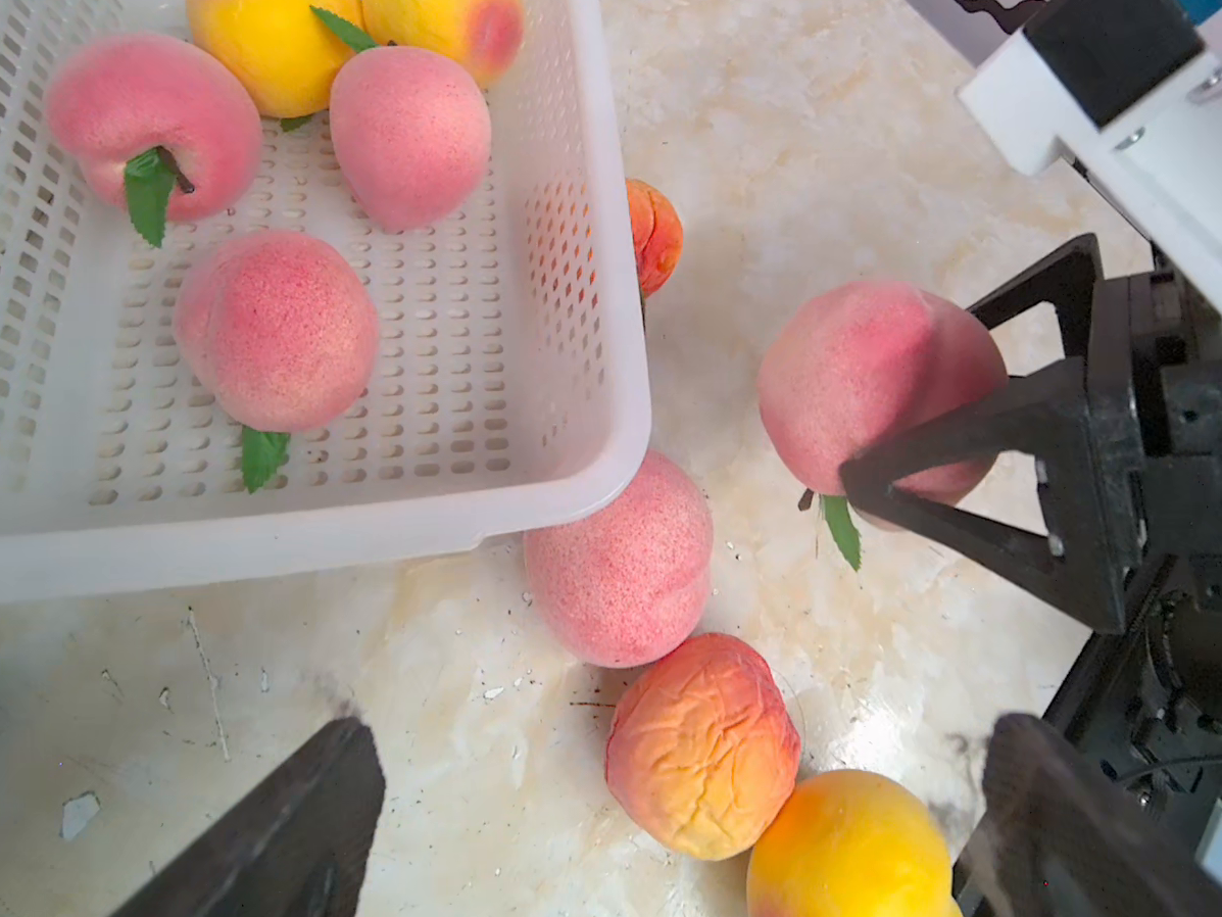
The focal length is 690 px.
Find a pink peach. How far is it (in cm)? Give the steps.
Location: (863, 366)
Edges: (769, 435), (958, 307)
Size in the image = sqrt((958 - 769)^2 + (435 - 307)^2) = 228 px
Actual size ≈ 7.5 cm
Distance from the camera = focal length * actual size / size in the image = 690 * 7.5 / 228 = 22.7 cm
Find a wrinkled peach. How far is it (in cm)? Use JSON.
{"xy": [701, 742], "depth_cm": 24.6}
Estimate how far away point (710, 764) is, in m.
0.244
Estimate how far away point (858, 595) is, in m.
0.354
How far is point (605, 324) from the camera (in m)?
0.266
